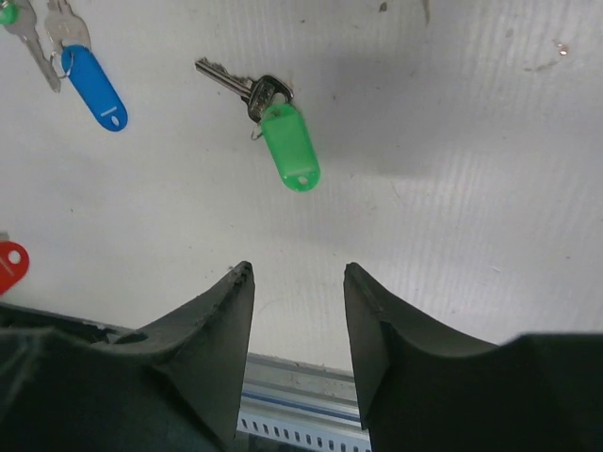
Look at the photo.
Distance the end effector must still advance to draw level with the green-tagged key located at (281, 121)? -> Around 7.6 centimeters
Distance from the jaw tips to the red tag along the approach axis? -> Around 9.6 centimeters
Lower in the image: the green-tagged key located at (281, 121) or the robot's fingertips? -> The robot's fingertips
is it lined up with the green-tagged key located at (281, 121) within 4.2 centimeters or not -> Yep
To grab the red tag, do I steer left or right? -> Left
